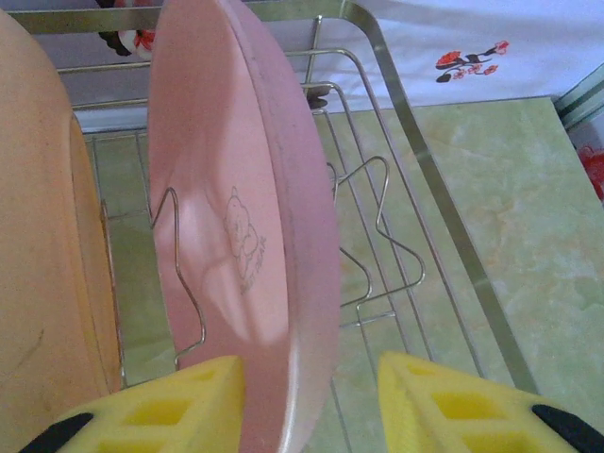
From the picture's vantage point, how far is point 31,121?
0.094 meters

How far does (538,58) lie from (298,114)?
1.120ft

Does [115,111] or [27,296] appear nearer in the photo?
[27,296]

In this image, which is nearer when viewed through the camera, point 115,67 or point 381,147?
point 115,67

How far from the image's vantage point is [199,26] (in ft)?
0.471

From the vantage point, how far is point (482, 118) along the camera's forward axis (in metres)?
0.369

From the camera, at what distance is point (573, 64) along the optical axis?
353mm

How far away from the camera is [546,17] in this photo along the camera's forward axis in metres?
0.284

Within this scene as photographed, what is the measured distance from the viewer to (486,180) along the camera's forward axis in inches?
13.57

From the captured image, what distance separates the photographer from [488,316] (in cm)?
18.7

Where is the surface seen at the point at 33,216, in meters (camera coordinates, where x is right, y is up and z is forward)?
(-0.063, 0.002, 0.085)

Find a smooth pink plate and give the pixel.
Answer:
(245, 217)

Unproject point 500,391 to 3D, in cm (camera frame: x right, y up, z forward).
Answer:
(3.7, -3.1, 6.9)

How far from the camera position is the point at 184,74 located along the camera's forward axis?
17.2 cm

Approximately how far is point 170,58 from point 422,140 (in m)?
0.137

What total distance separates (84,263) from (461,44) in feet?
1.008

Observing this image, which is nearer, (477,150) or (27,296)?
(27,296)

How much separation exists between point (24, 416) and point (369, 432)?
230mm
